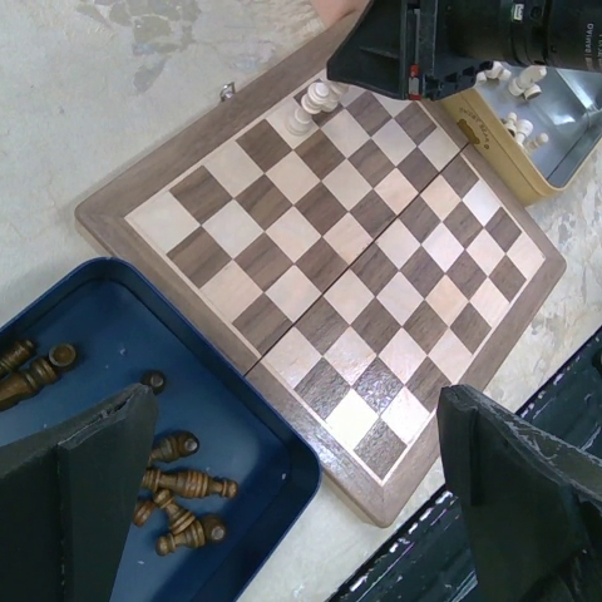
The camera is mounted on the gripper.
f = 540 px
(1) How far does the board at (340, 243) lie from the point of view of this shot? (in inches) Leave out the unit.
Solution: 15.3
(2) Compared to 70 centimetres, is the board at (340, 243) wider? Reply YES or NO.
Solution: NO
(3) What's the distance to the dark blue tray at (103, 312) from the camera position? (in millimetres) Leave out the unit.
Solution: 331
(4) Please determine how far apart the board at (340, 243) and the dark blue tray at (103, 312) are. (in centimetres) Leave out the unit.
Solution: 16.5
